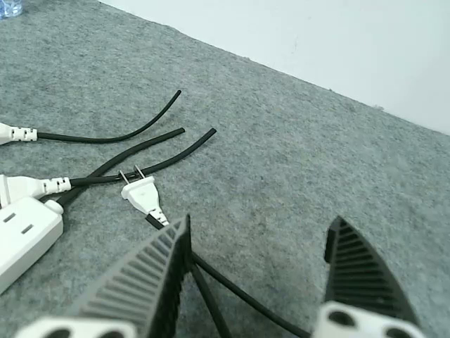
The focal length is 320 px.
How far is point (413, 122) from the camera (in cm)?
37.9
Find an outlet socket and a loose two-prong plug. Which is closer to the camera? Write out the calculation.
Outlet socket: pixel (21, 236), depth ≈ 14.9 cm
Loose two-prong plug: pixel (141, 193), depth ≈ 19.4 cm
Compare the depths: 14.9 < 19.4
Answer: outlet socket
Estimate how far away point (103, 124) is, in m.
0.224
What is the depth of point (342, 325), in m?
0.076
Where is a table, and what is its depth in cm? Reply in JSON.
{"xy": [295, 162], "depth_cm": 26.5}
